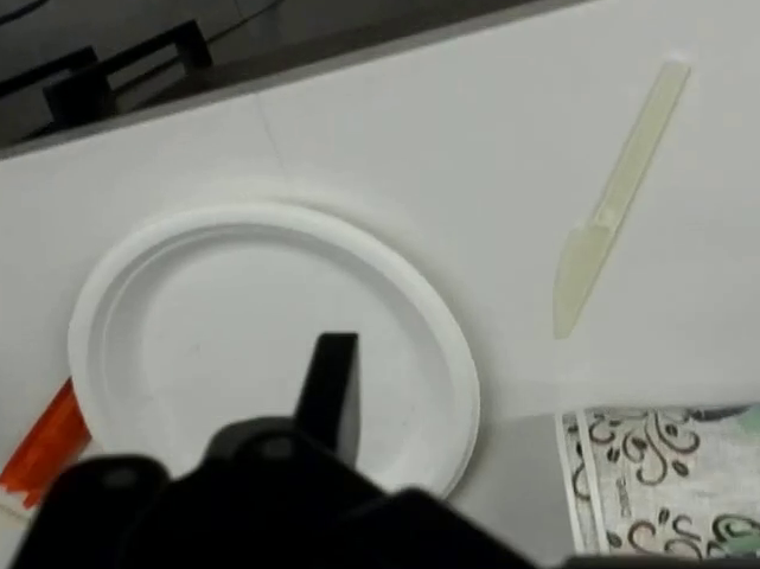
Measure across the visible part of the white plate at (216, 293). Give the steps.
Real size ≈ 21.7 cm
Edge pixels: (70, 328), (471, 357)
Size in the image = √((471 − 70)² + (357 − 328)²) = 402 px
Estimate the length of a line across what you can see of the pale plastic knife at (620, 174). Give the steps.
Real size ≈ 13.9 cm
Edge pixels: (553, 320), (672, 61)
Size in the image = √((672 − 553)² + (320 − 61)²) = 285 px
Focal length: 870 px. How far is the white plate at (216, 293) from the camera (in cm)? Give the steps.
Depth = focal length × real size ÷ size in the image = 870 × 21.7 ÷ 402 = 47.0 cm
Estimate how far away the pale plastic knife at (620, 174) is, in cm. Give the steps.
Depth = focal length × real size ÷ size in the image = 870 × 13.9 ÷ 285 = 42.4 cm
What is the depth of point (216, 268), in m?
0.46
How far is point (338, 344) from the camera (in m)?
0.15
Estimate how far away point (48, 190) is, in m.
0.46
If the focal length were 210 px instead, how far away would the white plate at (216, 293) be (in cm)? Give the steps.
Depth = focal length × real size ÷ size in the image = 210 × 21.7 ÷ 402 = 11.3 cm
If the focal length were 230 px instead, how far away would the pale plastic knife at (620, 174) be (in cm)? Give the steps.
Depth = focal length × real size ÷ size in the image = 230 × 13.9 ÷ 285 = 11.2 cm
